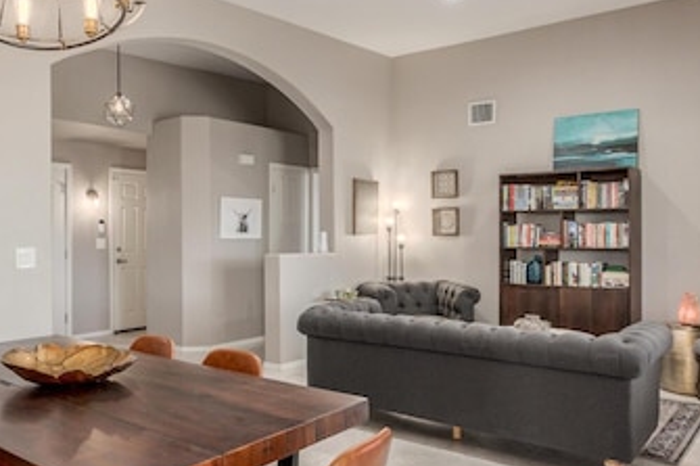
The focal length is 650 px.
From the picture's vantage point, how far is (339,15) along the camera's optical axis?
5961 millimetres

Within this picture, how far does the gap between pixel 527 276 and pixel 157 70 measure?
4516 mm

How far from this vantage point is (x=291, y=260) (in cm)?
615

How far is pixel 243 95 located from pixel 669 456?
6260mm

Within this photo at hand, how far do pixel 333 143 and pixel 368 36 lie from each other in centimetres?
113

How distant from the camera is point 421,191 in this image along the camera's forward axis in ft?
24.1

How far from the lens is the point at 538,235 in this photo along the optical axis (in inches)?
250

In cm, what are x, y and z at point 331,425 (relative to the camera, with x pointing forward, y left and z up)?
(185, 6, -54)

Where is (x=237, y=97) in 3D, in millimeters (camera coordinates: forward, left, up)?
(8259, 1468, 1738)

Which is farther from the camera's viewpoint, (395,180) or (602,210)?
(395,180)

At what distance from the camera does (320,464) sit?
12.2ft

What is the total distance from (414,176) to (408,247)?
794mm

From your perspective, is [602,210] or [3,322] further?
[602,210]

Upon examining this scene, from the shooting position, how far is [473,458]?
382 cm

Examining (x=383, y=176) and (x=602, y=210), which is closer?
(x=602, y=210)

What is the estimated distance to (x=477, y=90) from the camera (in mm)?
6999

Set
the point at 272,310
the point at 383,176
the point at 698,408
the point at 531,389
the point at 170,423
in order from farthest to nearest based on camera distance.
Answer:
the point at 383,176
the point at 272,310
the point at 698,408
the point at 531,389
the point at 170,423

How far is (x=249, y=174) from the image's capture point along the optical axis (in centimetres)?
753

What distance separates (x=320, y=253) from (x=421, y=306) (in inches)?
43.7

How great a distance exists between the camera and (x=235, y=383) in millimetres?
2239

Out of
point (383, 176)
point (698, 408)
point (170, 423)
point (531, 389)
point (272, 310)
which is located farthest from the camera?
point (383, 176)

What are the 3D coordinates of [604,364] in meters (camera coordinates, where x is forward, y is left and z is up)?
(3.36, -1.23, -0.65)

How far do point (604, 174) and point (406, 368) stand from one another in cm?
315
